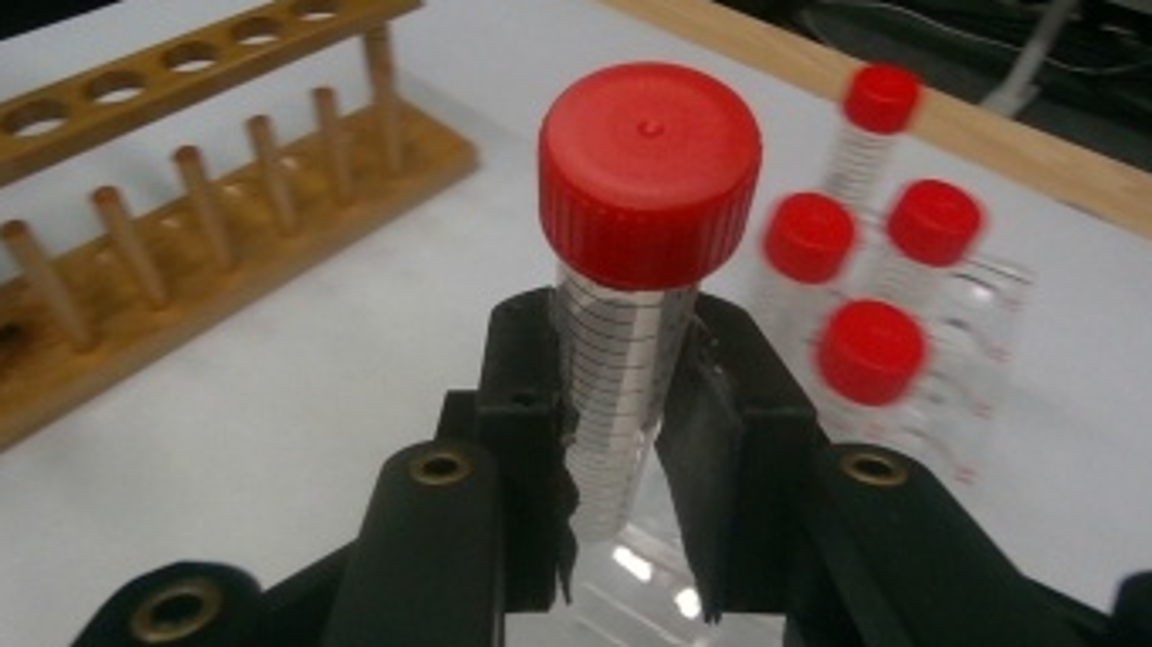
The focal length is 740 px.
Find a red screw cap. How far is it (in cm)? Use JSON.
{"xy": [648, 143], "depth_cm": 5.4}
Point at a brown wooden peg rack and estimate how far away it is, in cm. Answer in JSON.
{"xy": [32, 343], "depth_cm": 27.9}
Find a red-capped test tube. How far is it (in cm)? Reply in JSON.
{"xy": [882, 93], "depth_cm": 20.7}
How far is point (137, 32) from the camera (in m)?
0.470
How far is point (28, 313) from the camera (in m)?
0.289
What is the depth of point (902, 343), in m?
0.145
